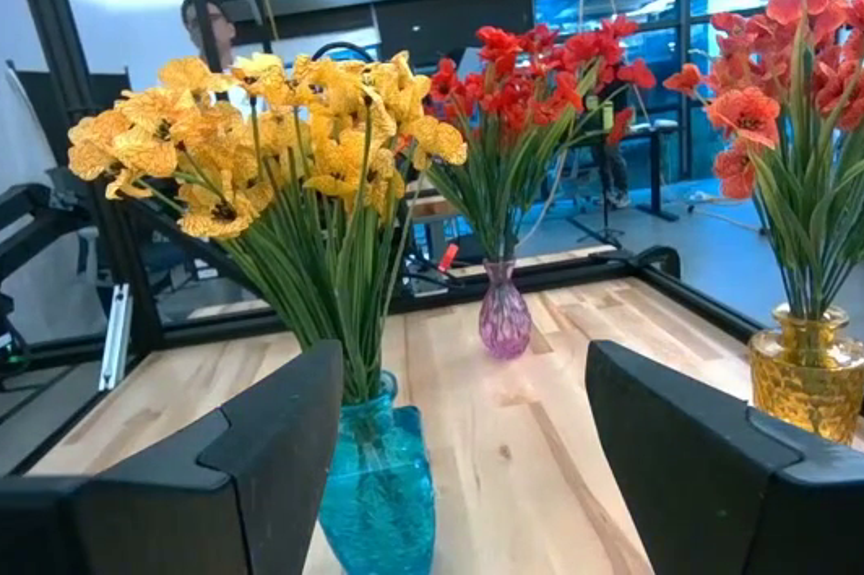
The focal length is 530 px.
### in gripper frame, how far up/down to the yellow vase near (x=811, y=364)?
down 12.7 cm

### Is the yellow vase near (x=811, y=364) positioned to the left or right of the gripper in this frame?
right

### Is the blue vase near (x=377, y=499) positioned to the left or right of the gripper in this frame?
left

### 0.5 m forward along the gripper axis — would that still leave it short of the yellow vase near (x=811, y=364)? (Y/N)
N

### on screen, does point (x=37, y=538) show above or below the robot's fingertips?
below

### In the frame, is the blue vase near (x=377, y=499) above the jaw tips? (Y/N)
N

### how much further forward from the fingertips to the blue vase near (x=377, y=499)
13.1 cm

